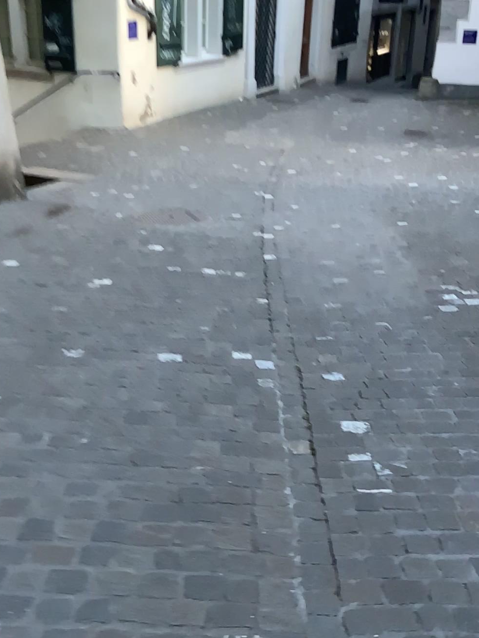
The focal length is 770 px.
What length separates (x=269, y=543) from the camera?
219cm

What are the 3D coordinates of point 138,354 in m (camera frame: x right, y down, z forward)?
(-0.46, 0.16, 3.55)

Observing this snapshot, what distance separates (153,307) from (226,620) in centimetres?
252

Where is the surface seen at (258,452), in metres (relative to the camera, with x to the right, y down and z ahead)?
(0.07, 0.46, 2.71)

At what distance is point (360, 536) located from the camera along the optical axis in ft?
7.32

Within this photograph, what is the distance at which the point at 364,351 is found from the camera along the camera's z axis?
368cm

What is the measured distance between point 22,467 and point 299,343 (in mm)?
1669

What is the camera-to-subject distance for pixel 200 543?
2.17 metres

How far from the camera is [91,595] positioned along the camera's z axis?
6.32 ft

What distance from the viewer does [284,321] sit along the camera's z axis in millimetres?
4102

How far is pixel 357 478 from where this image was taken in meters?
2.55

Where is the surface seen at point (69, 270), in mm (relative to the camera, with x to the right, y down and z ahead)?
(-1068, -302, 4821)

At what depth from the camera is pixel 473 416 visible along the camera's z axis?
3.01 metres

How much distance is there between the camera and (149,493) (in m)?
2.41
